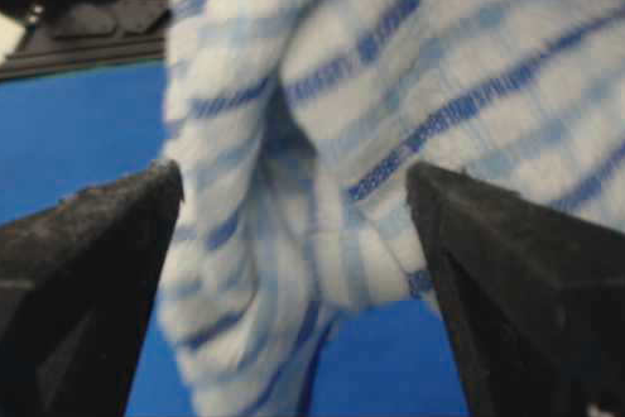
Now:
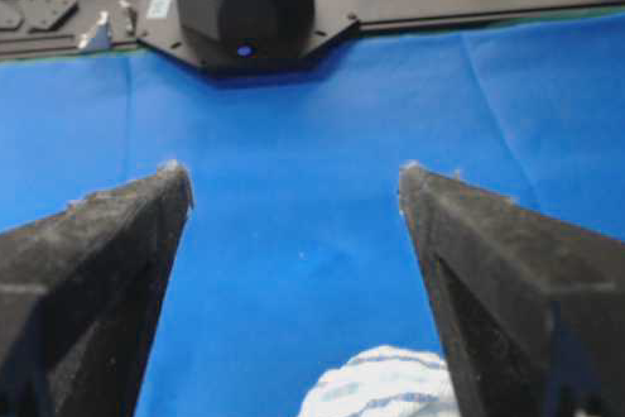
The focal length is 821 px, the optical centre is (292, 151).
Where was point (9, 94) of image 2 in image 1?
[103, 101]
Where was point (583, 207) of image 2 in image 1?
out of view
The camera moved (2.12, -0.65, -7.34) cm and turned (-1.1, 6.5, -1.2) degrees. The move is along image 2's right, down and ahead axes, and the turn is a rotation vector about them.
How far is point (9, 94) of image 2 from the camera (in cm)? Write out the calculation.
Same point in image 1: (103, 101)
Lens distortion: small
With the camera's turn undone = (103, 101) rotated by (1.1, -6.5, 1.2) degrees = (3, 78)
Parallax in y = 78 − 94 = -16 px
Pixels from centre = 78 − 151 = -73 px
Depth = (focal length × move down − pixels from centre × move ahead) / parallax = (821 × (-0.65) − (-73) × (-7.34)) / (-16) = (-533.65 − 535.82) / (-16) = -1069.47 / (-16) = 66.8 cm
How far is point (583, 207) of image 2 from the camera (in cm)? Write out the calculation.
Same point in image 1: out of view, so can't triangulate
Depth by eye ≈ 54.6 cm
